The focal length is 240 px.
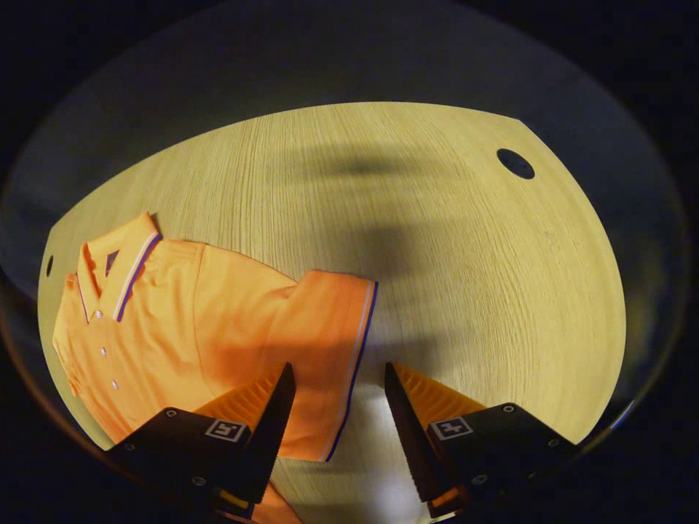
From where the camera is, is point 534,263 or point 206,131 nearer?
point 534,263

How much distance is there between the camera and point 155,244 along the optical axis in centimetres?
15.9

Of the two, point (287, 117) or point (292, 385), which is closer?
point (292, 385)

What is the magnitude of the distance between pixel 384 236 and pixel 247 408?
0.147 metres

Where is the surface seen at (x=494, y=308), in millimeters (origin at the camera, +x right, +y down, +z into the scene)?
(107, 38, 144)

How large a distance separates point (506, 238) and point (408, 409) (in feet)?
0.538

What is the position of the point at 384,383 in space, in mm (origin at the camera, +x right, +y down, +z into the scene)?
(24, 87, 129)

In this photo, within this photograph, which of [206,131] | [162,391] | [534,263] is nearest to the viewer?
[162,391]

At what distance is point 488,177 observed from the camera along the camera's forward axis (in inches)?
7.35

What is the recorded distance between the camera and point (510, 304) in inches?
5.70

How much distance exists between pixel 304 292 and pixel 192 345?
0.314ft

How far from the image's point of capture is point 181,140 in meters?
0.212

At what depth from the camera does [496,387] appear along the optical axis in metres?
0.123

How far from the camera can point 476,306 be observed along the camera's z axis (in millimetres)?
146

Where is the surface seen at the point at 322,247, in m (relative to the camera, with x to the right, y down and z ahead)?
(-0.019, -0.011, 0.161)

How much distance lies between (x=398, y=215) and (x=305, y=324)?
0.363 feet

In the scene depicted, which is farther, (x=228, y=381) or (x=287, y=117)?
(x=287, y=117)

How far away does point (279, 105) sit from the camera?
0.697 feet

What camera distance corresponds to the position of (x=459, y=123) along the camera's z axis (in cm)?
21.8

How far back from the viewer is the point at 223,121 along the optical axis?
0.211 meters

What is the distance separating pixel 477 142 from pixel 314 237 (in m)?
0.226

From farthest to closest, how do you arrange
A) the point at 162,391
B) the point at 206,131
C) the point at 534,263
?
the point at 206,131 > the point at 534,263 > the point at 162,391

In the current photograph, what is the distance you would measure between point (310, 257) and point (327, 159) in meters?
0.107
